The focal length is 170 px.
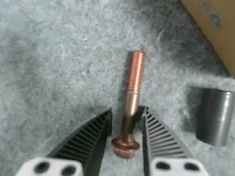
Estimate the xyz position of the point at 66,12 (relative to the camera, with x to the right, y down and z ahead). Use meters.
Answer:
(-0.037, -0.054, 0.120)

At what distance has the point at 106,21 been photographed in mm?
116

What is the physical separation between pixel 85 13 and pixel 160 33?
5.5 centimetres

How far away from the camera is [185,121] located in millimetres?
114

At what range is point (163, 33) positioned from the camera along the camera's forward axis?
0.110m

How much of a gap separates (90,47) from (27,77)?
0.184 feet

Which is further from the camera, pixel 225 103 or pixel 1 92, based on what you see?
pixel 1 92

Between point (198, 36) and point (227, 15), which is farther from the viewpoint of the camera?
point (198, 36)

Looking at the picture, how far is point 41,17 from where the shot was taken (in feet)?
0.407

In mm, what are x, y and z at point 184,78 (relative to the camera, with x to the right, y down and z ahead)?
(45, -6, 111)

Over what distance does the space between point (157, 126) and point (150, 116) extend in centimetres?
1.2

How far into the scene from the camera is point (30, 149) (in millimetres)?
138

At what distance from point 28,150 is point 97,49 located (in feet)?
0.331

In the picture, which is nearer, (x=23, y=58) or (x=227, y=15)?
(x=227, y=15)

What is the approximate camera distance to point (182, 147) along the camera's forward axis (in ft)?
0.267

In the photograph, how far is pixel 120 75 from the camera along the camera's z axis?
118 mm

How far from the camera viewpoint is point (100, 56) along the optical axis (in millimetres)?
119
